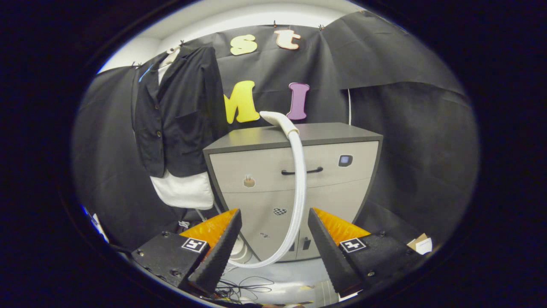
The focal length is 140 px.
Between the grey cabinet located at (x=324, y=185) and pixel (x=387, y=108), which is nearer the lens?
grey cabinet located at (x=324, y=185)

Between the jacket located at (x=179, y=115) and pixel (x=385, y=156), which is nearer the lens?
jacket located at (x=179, y=115)

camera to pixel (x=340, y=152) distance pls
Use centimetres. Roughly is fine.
35

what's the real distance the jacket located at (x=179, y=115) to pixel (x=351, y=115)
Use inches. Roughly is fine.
39

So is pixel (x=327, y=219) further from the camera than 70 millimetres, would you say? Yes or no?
Yes

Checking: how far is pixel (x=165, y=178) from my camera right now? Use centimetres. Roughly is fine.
42

